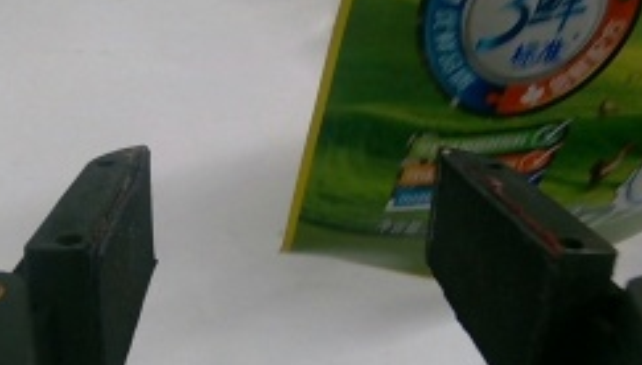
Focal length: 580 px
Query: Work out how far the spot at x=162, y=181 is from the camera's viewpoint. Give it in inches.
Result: 9.4 inches
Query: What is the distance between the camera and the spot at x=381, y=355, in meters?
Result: 0.200 meters
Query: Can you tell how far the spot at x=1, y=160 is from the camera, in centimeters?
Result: 22.7 centimeters
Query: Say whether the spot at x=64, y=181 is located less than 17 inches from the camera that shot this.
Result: Yes
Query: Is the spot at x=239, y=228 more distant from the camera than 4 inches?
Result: Yes
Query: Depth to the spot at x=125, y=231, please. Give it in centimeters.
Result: 8.2 centimeters
